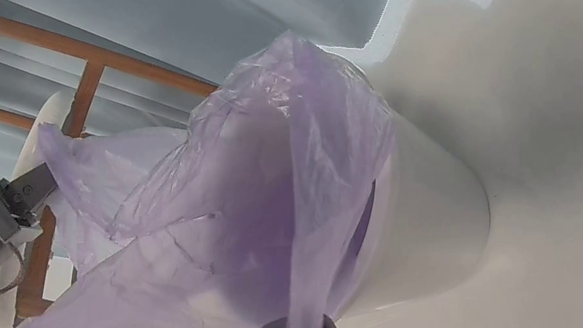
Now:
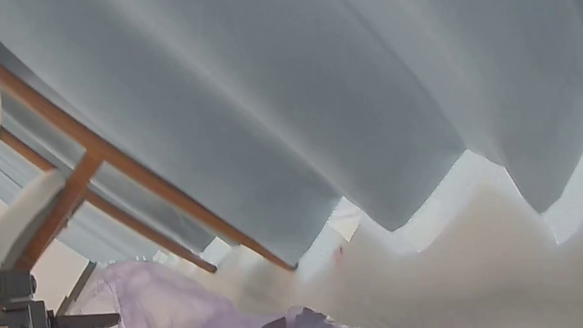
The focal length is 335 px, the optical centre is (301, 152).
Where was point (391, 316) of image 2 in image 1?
[385, 104]
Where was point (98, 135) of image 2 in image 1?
[96, 45]
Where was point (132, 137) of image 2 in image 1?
[128, 36]
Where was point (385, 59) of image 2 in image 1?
out of view
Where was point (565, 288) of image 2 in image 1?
[498, 25]
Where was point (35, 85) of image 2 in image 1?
[23, 20]
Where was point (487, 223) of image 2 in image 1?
[431, 13]
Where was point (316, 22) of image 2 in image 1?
out of view
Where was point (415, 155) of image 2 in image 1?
out of view
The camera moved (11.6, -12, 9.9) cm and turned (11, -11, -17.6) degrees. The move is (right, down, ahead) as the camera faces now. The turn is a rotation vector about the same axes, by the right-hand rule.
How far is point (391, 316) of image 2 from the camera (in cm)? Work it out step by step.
In image 1: (385, 104)
Lens distortion: too large to triangulate
Depth by eye ≈ 36.9 cm
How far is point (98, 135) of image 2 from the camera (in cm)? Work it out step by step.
In image 1: (96, 45)
Lens distortion: too large to triangulate
Depth by eye ≈ 43.7 cm
